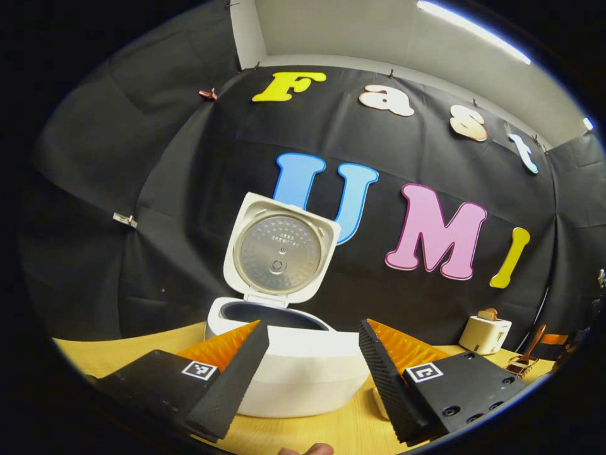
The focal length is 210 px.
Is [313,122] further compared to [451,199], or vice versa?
[313,122]

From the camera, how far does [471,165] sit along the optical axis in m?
0.543

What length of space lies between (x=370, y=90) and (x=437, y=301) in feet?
3.365

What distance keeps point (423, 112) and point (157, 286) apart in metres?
1.319

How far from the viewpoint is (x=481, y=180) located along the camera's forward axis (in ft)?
1.736

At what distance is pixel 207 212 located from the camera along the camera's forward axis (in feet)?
2.208

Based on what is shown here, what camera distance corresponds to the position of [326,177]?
60.9 centimetres

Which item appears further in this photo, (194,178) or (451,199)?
(194,178)

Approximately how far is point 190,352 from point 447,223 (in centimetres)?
70.5

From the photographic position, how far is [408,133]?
603 mm

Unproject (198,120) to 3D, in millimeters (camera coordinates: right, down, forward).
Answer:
(-487, -554, 712)

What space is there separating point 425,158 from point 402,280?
1.592 feet

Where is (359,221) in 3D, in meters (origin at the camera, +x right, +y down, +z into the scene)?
(0.169, -0.021, 0.588)

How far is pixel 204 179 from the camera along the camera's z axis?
0.685m

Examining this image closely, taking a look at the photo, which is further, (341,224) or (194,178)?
(194,178)

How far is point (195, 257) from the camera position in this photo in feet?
2.202

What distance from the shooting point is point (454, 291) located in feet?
1.755

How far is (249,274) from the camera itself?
0.450 m

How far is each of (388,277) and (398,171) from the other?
0.387 metres

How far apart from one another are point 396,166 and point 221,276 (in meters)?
0.736

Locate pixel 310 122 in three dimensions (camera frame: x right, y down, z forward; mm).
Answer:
(23, -449, 665)
